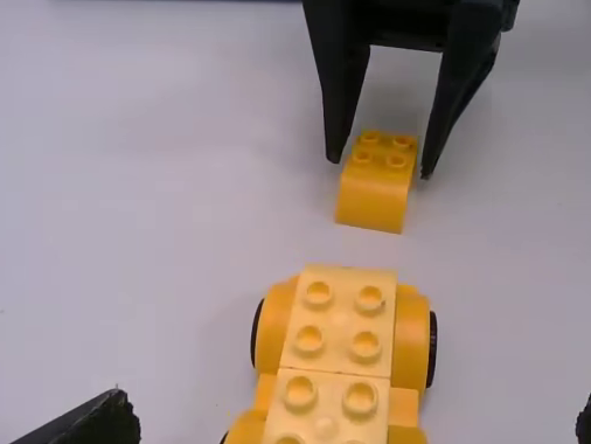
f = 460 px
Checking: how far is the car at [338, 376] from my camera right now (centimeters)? 12.6 cm
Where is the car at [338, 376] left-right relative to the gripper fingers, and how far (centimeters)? 0.4 cm left
